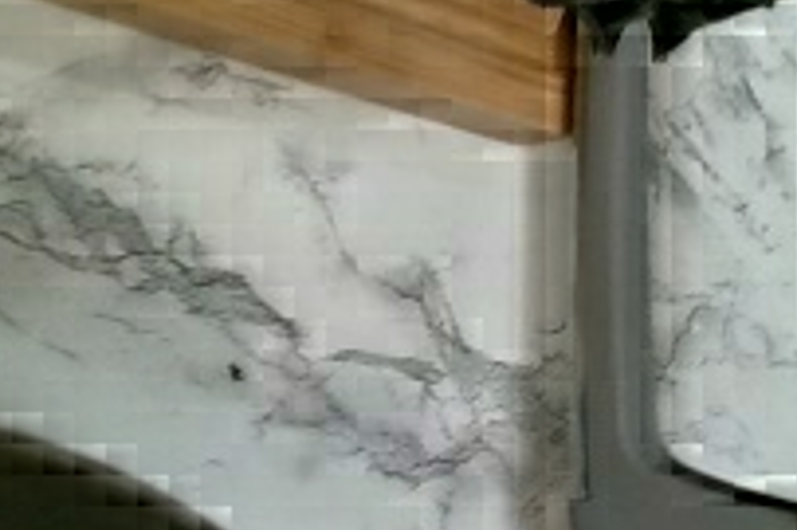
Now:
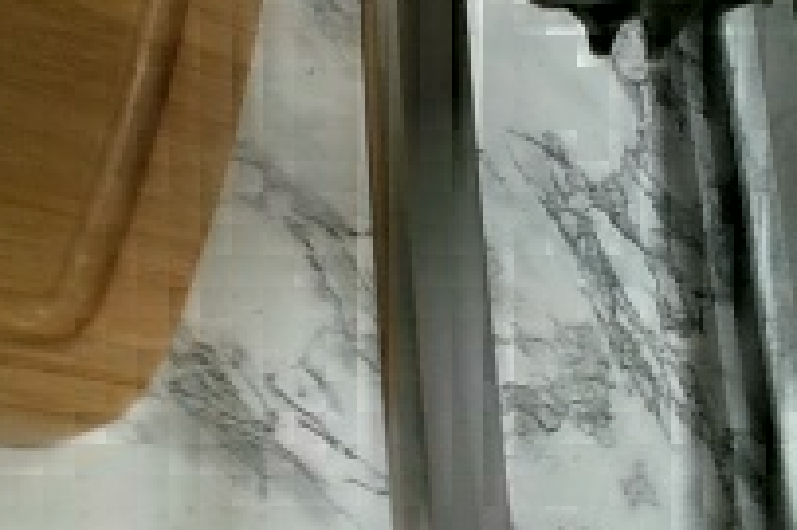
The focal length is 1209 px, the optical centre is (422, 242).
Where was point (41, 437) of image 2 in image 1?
[548, 141]
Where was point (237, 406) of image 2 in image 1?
[657, 134]
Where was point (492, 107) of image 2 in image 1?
out of view
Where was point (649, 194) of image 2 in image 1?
out of view
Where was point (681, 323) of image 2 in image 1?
out of view
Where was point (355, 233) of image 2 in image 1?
hidden
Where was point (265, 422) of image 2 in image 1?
[673, 148]
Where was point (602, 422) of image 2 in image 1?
out of view
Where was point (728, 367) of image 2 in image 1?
out of view
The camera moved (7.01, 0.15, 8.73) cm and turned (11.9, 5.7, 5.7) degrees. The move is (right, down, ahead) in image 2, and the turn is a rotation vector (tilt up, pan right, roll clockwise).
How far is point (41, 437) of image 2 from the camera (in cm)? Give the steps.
Match in image 1: (548, 141)
Lens distortion: small
With the camera's turn undone = (548, 141) rotated by (-11.9, -5.7, -5.7) degrees = (429, 387)
Shift in x = 429 - 41 = 388 px
Pixels from centre = 429 - 422 = 7 px
Depth = (focal length * move right - pixels from centre * move ahead) / shift = (1209 * 7.01 - 7 * 8.73) / 388 = (8475.09 - 61.11) / 388 = 8413.98 / 388 = 21.7 cm
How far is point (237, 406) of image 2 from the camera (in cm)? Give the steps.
Match in image 1: (657, 134)
Lens distortion: small
With the camera's turn undone = (657, 134) rotated by (-11.9, -5.7, -5.7) degrees = (535, 369)
Shift in x = 535 - 237 = 298 px
Pixels from centre = 535 - 422 = 113 px
Depth = (focal length * move right - pixels from centre * move ahead) / shift = (1209 * 7.01 - 113 * 8.73) / 298 = (8475.09 - 986.49) / 298 = 7488.6 / 298 = 25.1 cm
